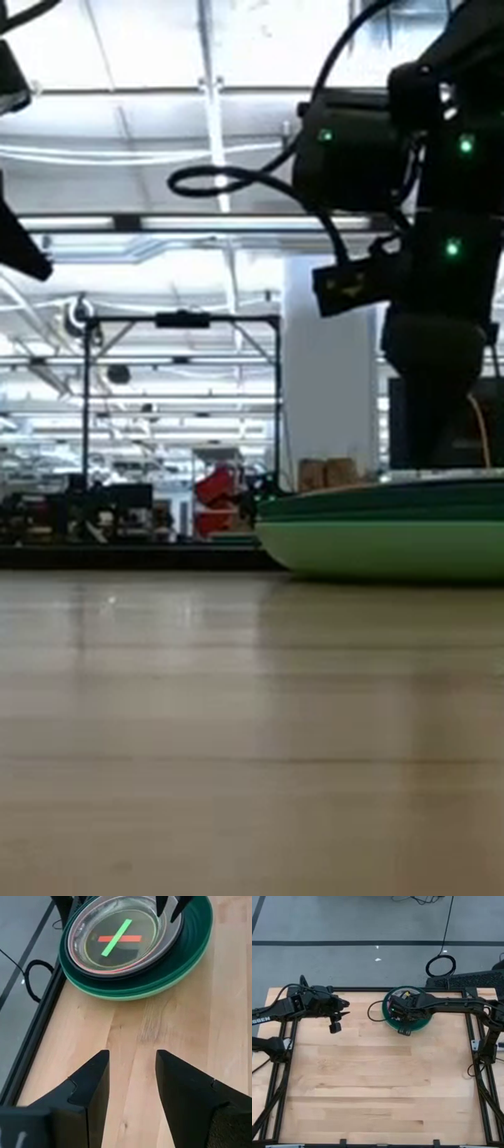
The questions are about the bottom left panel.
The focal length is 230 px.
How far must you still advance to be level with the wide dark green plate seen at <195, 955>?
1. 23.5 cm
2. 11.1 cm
1
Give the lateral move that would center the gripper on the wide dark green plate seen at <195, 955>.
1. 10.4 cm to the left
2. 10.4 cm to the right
2
